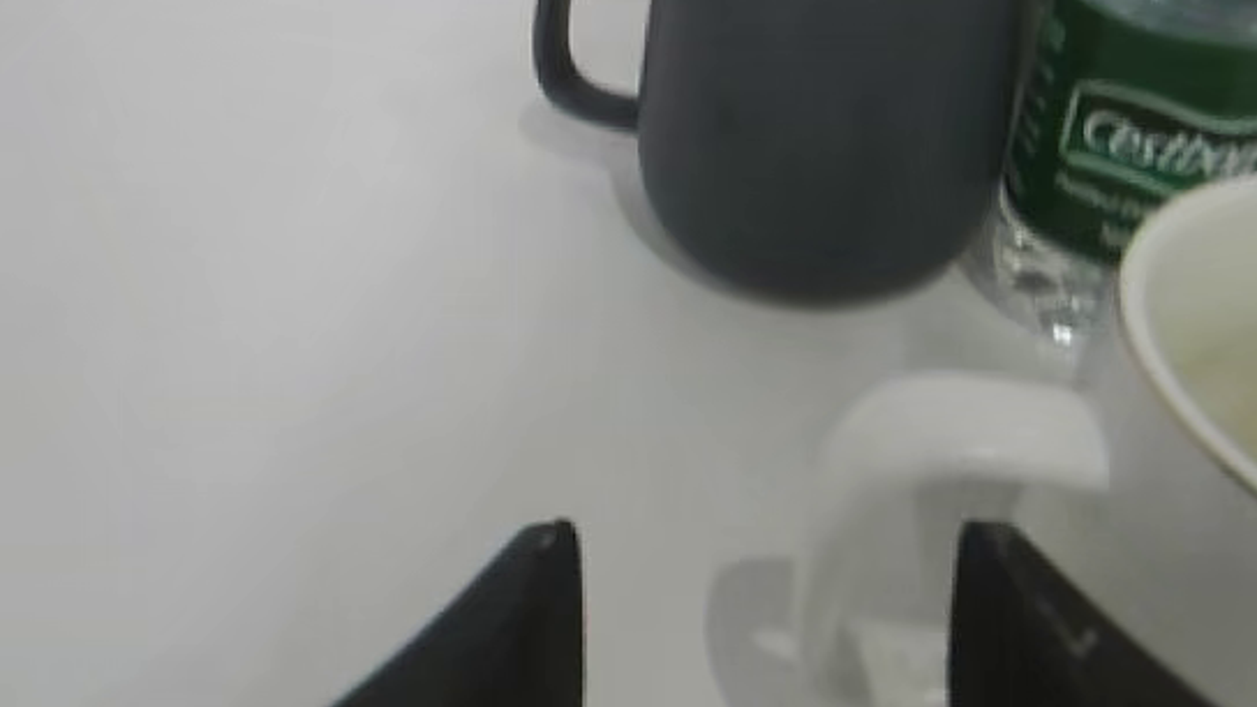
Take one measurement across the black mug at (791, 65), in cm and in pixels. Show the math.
Actual size ≈ 12.2 cm
Endpoints: (535, 34), (1010, 93)
Size in pixels = √((1010 − 535)² + (93 − 34)²) = 479 px
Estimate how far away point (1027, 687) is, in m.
0.092
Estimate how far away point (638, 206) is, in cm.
30.0
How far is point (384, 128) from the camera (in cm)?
32.4
